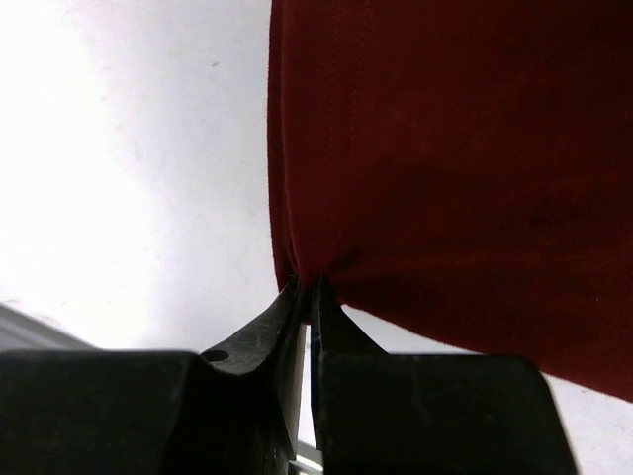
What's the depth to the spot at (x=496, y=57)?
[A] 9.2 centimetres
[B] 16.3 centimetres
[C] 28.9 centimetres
[A]

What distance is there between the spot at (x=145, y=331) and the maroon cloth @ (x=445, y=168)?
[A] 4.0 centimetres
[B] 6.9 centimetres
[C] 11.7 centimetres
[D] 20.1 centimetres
[D]

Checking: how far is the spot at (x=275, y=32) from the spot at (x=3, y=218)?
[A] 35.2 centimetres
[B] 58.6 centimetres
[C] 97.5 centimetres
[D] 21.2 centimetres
[D]

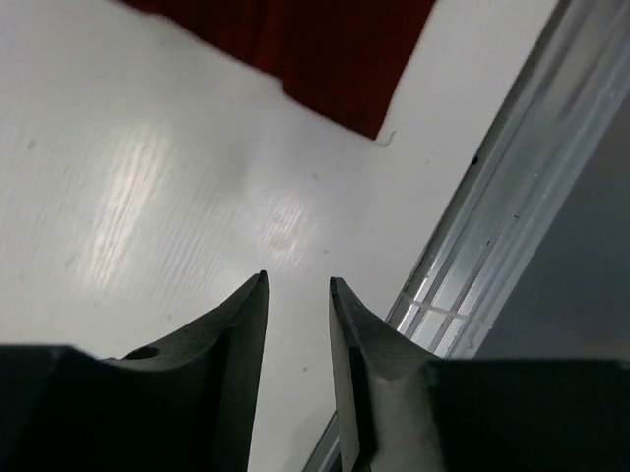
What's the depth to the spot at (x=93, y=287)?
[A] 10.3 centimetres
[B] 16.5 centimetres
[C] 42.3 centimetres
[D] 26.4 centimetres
[D]

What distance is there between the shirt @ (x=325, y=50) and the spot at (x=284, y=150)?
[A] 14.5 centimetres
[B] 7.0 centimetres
[B]

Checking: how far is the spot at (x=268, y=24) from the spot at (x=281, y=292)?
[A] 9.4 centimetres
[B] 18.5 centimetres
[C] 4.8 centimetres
[B]

